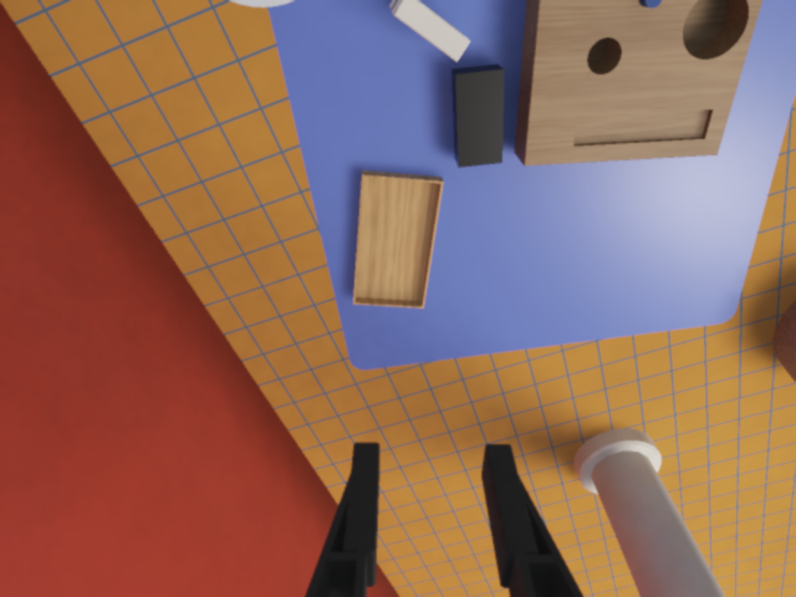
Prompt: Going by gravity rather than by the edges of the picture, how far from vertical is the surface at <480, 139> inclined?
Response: ~90 deg.

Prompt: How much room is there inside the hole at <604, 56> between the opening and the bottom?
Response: ~2.6 centimeters.

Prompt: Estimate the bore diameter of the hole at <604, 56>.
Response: ~2.2 centimeters.

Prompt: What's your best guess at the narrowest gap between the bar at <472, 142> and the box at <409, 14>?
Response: ~1.5 centimeters.

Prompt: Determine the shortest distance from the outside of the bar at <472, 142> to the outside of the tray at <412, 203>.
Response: ~1.6 centimeters.

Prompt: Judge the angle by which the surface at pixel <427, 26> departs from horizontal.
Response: ~0 deg.

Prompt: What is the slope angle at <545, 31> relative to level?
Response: ~0 deg.

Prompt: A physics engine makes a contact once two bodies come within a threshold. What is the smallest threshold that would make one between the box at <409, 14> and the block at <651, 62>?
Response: ~4.6 centimeters.

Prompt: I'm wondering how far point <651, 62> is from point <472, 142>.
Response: ~12.2 centimeters.

